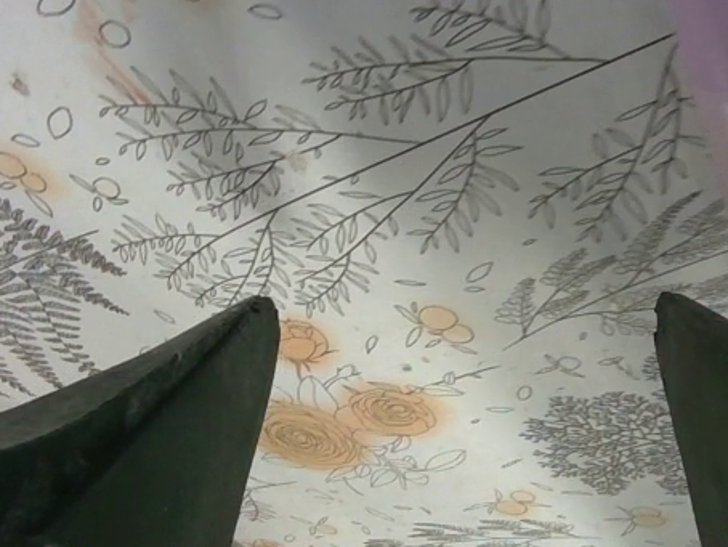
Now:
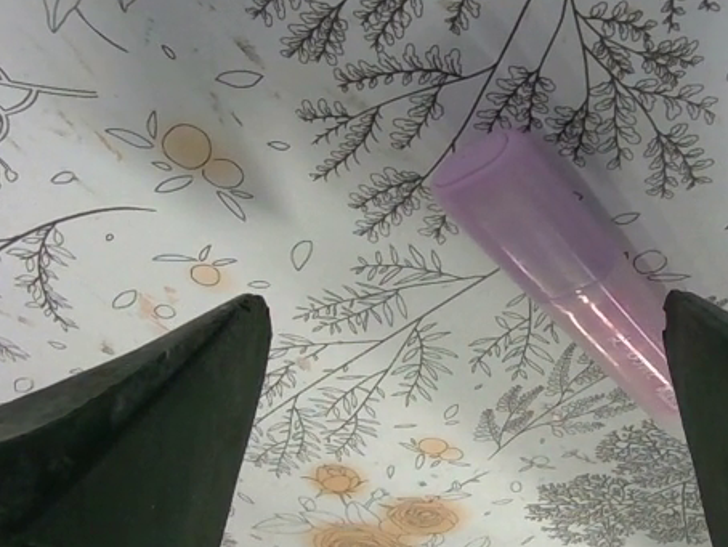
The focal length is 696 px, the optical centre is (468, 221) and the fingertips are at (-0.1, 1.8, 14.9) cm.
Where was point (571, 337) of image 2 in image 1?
[696, 185]
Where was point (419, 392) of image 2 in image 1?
[446, 235]
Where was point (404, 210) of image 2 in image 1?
out of view
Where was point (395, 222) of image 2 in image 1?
out of view
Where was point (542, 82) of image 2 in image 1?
out of view
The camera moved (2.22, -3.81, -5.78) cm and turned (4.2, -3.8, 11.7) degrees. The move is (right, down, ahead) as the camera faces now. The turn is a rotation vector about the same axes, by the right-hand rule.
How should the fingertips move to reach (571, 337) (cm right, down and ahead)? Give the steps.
In image 1: (696, 185)
Lens distortion: small
With the camera's turn undone = (696, 185) rotated by (-4.2, 3.8, -11.7) degrees = (740, 184)
Disparity in x = 740 − 571 = 169 px
Pixels from centre = 740 − 468 = 272 px
Depth = (focal length × move right − pixels from centre × move ahead) / disparity = (696 × 2.22 − 272 × (-5.78)) / 169 = (1545.12 − (-1572.16)) / 169 = 3117.28 / 169 = 18.4 cm
Right of the camera = (x − centre x) × depth / focal length = (571 − 468) × 18.4 / 696 = 2.7 cm
Down from the camera = (y − centre y) × depth / focal length = (337 − 221) × 18.4 / 696 = 3.1 cm
From the fingertips = (right, down, depth) − fingertips = (2.7, 3.1, 18.4) − (-0.1, 1.8, 14.9) = (2.8, 1.3, 3.5) cm
Would closing now pinch that exact spot? no
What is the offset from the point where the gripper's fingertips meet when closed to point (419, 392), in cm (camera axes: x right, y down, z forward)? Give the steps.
In image 1: (446, 235)
Lens distortion: small
With the camera's turn undone = (446, 235) rotated by (-4.2, 3.8, -11.7) degrees = (500, 285)
Disparity in y = 285 − 392 = -107 px
Pixels from centre = 285 − 221 = 64 px
Depth = (focal length × move down − pixels from centre × move ahead) / disparity = (696 × (-3.81) − 64 × (-5.78)) / (-107) = (-2651.76 − (-369.92)) / (-107) = -2281.84 / (-107) = 21.3 cm
Right of the camera = (x − centre x) × depth / focal length = (419 − 468) × 21.3 / 696 = -1.5 cm
Down from the camera = (y − centre y) × depth / focal length = (392 − 221) × 21.3 / 696 = 5.2 cm
From the fingertips = (right, down, depth) − fingertips = (-1.5, 5.2, 21.3) − (-0.1, 1.8, 14.9) = (-1.4, 3.4, 6.4) cm
Would closing now pinch that exact spot? no
